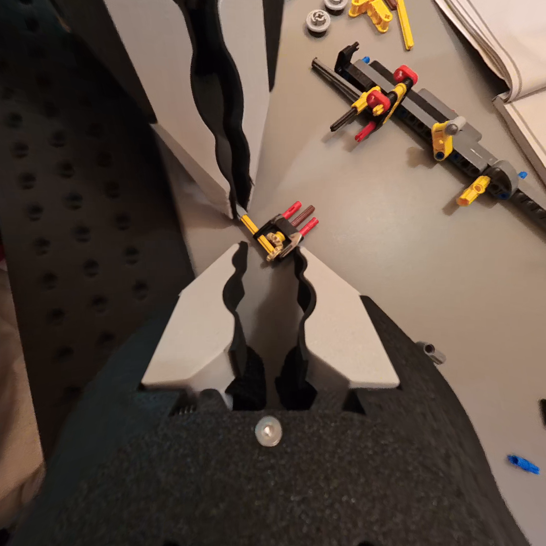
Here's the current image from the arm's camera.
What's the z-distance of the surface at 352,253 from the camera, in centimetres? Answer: Looks like 15.5 cm.
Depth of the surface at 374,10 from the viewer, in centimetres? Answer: I'd say 17.4 cm.
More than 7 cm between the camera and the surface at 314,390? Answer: yep
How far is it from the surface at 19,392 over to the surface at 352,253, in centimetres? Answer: Close to 24.3 cm.
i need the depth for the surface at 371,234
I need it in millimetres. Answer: Looks like 157 mm.
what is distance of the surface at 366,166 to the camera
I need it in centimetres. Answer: 16.4 cm or so.
